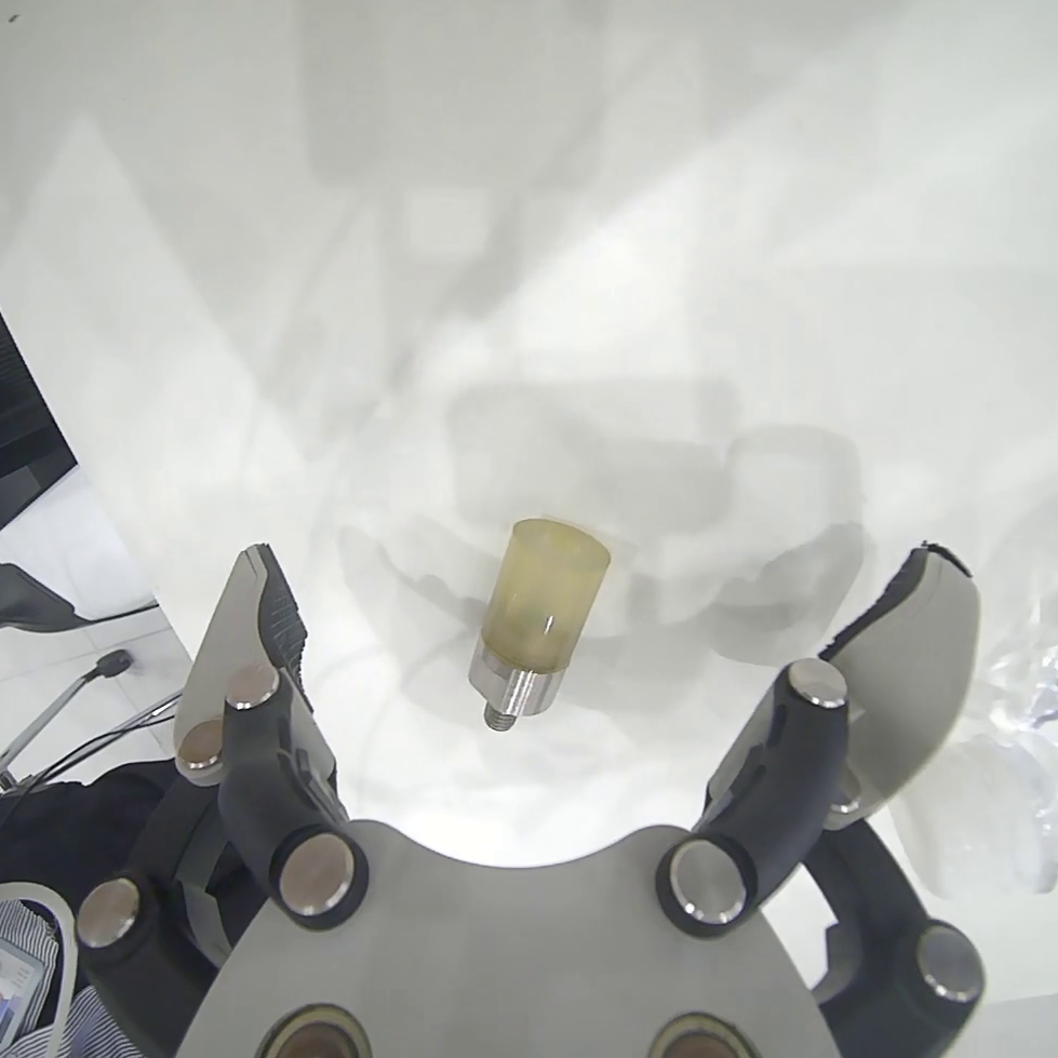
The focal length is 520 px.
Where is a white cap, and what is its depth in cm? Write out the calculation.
Position in the image: (967, 826)
Endpoints: (900, 838), (1034, 809)
Size in pixels = sqrt((1034 - 900)^2 + (838 - 809)^2) = 137 px
Actual size ≈ 2.7 cm
Depth = focal length * actual size / size in pixels = 520 * 2.7 / 137 = 10.2 cm
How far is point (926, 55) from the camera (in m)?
0.092
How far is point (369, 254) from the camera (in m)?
0.130
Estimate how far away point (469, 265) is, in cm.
12.6
